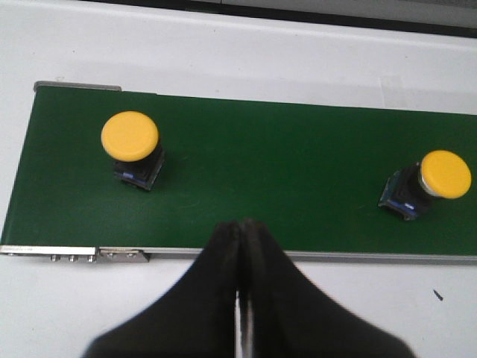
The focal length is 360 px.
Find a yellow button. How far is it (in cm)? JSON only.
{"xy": [130, 134], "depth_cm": 26.1}
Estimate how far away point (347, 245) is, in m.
0.322
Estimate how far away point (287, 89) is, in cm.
45.2
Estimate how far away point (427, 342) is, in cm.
36.5
